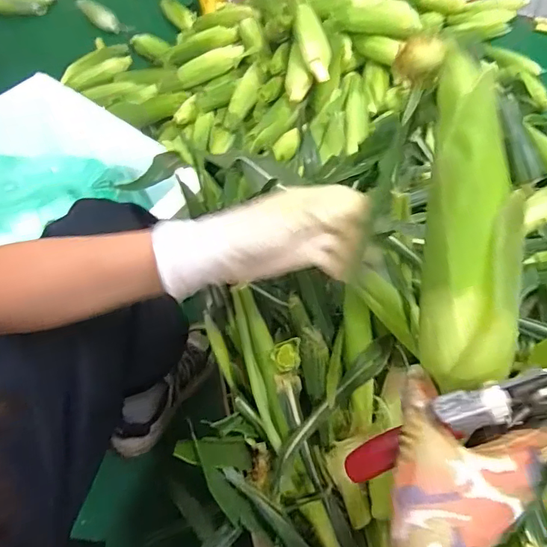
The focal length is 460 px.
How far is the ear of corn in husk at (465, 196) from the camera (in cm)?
30.6
